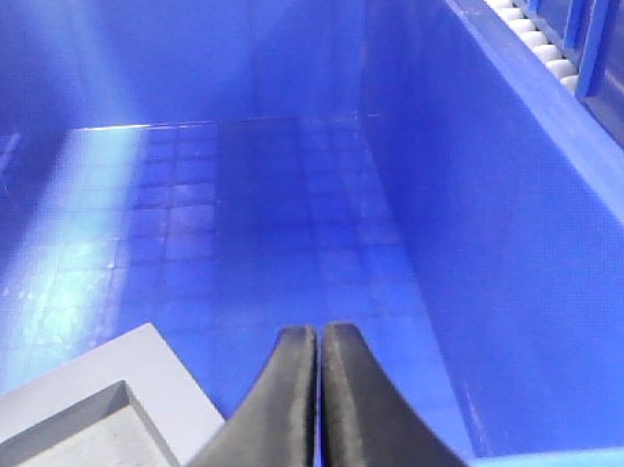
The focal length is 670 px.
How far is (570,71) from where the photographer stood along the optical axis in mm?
619

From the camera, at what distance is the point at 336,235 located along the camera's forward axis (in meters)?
0.448

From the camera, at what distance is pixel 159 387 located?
0.827 ft

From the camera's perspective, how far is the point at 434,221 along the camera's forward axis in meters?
0.361

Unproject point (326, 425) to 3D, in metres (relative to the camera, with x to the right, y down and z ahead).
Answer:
(0.002, 0.028, 0.098)

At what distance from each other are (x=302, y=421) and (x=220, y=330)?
30.1 cm

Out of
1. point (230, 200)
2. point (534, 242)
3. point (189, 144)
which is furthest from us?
point (189, 144)

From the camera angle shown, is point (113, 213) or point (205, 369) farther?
point (113, 213)

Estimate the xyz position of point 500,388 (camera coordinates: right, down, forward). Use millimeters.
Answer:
(78, 64, 280)

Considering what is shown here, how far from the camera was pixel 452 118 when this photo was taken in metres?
0.322

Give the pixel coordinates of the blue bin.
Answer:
(587, 269)

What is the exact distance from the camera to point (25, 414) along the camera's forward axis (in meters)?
0.243

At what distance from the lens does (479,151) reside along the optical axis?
28.7 centimetres

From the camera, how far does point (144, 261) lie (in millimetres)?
431

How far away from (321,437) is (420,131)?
11.66 inches

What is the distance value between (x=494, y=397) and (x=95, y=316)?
22.8 centimetres

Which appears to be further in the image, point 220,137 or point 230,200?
point 220,137

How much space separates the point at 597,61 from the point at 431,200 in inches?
11.32
